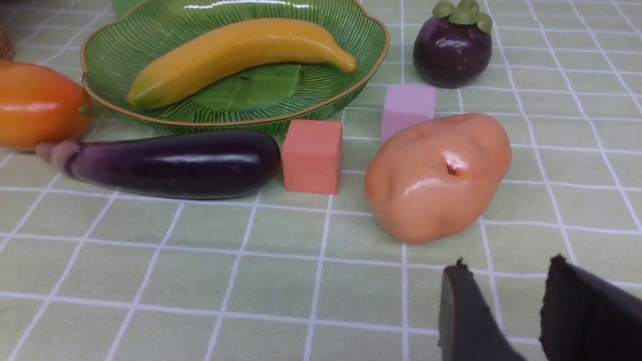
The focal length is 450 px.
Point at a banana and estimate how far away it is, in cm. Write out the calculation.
Pixel: (248, 44)
Edge pixels: (136, 76), (334, 39)
Size in pixels = √((334 − 136)² + (76 − 39)²) = 201 px
Actual size ≈ 15.7 cm
Depth = focal length × actual size / size in pixels = 450 × 15.7 / 201 = 35.1 cm
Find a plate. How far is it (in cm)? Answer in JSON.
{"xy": [271, 94], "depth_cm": 37.2}
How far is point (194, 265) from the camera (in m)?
0.257
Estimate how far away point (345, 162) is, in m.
0.316
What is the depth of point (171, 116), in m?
0.349
